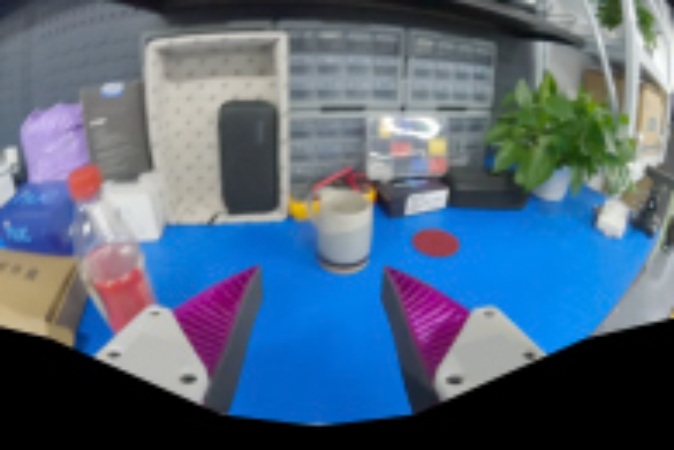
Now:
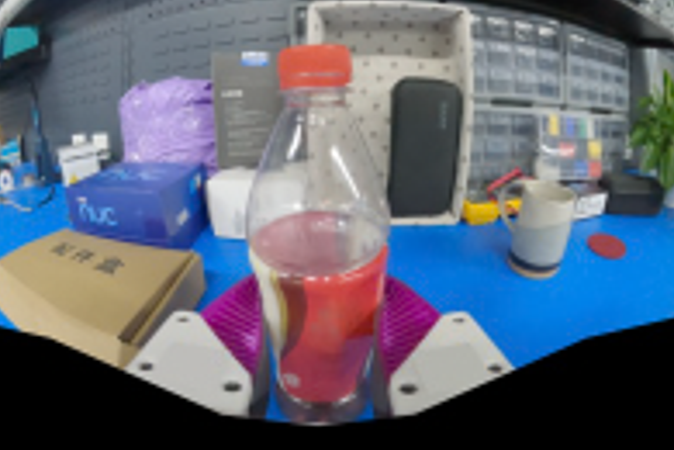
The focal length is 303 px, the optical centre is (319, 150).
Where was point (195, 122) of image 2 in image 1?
[75, 145]
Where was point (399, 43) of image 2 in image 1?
[229, 65]
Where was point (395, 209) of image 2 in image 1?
[231, 208]
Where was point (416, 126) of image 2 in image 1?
[237, 142]
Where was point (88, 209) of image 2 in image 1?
[11, 230]
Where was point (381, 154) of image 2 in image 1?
[220, 161]
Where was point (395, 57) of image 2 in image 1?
[226, 78]
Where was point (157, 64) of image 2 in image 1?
[48, 82]
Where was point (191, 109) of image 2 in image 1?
[71, 134]
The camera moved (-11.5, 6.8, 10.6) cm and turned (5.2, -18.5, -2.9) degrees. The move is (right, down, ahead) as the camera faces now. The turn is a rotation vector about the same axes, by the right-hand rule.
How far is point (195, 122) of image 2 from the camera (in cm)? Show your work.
Match in image 1: (75, 145)
Lens distortion: too large to triangulate
Depth by eye ~ 50.3 cm
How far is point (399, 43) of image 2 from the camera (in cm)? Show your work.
Match in image 1: (229, 65)
Lens distortion: too large to triangulate
Depth by eye ~ 47.9 cm
